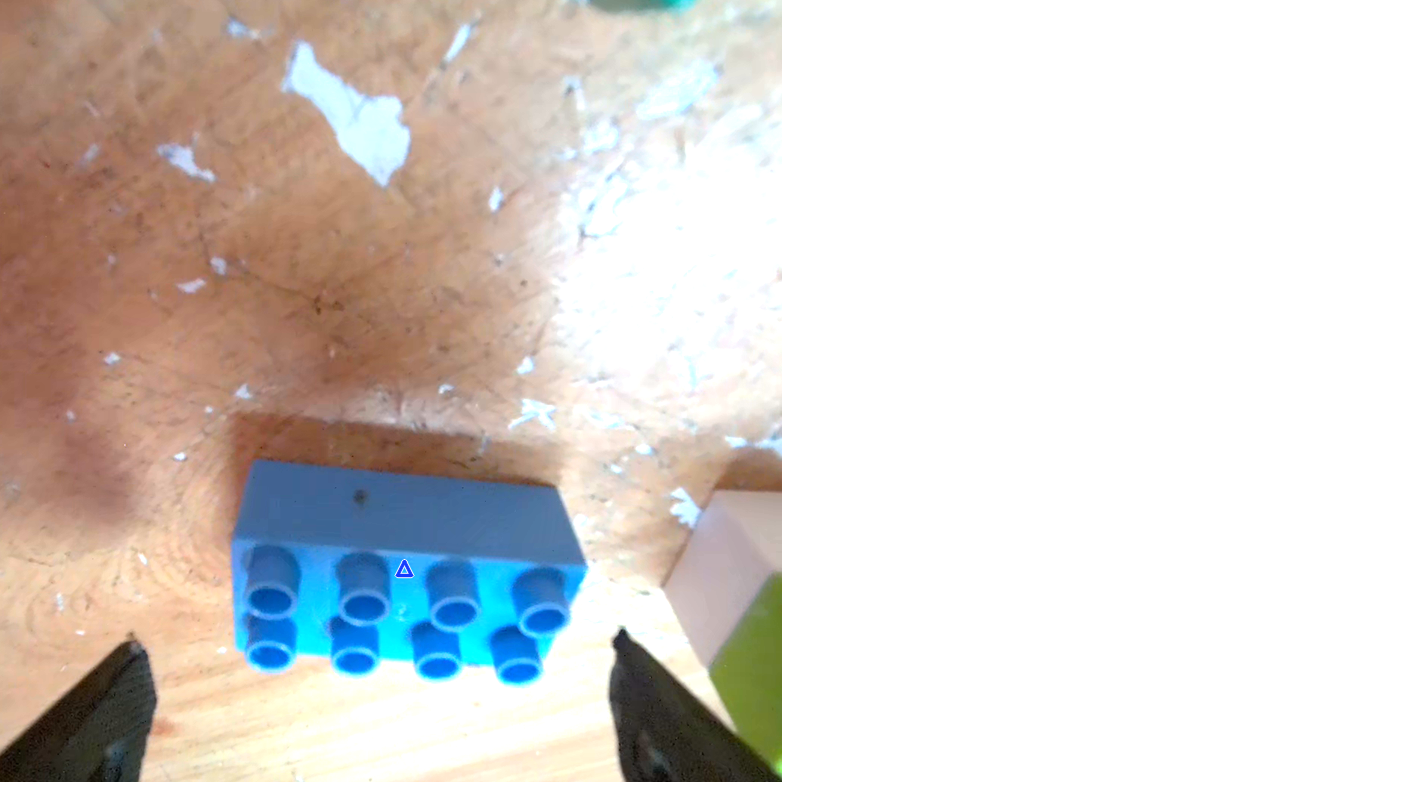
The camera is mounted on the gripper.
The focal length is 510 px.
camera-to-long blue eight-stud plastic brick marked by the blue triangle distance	91mm
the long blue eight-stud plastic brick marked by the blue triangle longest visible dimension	63mm
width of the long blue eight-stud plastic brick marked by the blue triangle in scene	36mm
